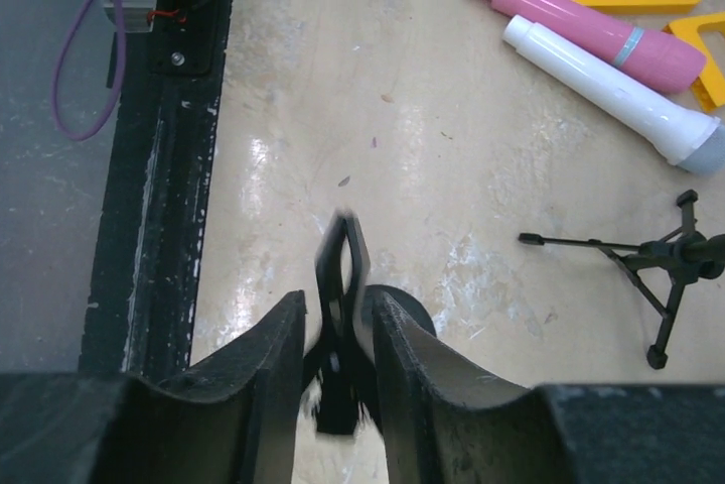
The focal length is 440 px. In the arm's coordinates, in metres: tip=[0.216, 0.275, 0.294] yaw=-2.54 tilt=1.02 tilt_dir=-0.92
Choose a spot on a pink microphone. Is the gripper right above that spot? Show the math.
Pink microphone: pixel (655, 57)
Spot straight below the gripper: (335, 325)
Error right in the picture ≈ 0.274 m
Error up in the picture ≈ 0.246 m
Picture right, in the arm's axes = (cos(yaw), sin(yaw)) = (cos(-2.54), sin(-2.54)) = (-0.824, -0.566)
Picture up, in the arm's axes = (-sin(yaw), cos(yaw)) = (0.566, -0.824)
Move = error right × picture right + error up × picture up = 0.274 × (-0.824, -0.566) + 0.246 × (0.566, -0.824) = (-0.087, -0.358) m
New position = tip + move = (0.216, 0.275) + (-0.087, -0.358) = (0.129, -0.083) m
Length of the move = √((-0.087)² + (-0.358)²) = 0.368 m
Lined up (within 0.02 m)? 0.368 ≥ 0.02, so no
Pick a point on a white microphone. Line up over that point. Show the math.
White microphone: pixel (690, 136)
Spot straight below the gripper: (335, 325)
Error right in the picture ≈ 0.294 m
Error up in the picture ≈ 0.170 m
Picture right, in the arm's axes = (cos(yaw), sin(yaw)) = (cos(-2.54), sin(-2.54)) = (-0.824, -0.566)
Picture up, in the arm's axes = (-sin(yaw), cos(yaw)) = (0.566, -0.824)
Move = error right × picture right + error up × picture up = 0.294 × (-0.824, -0.566) + 0.170 × (0.566, -0.824) = (-0.146, -0.306) m
New position = tip + move = (0.216, 0.275) + (-0.146, -0.306) = (0.070, -0.031) m
Length of the move = √((-0.146)² + (-0.306)²) = 0.339 m
Lined up before moving (within 0.02 m)? 0.339 ≥ 0.02, so no
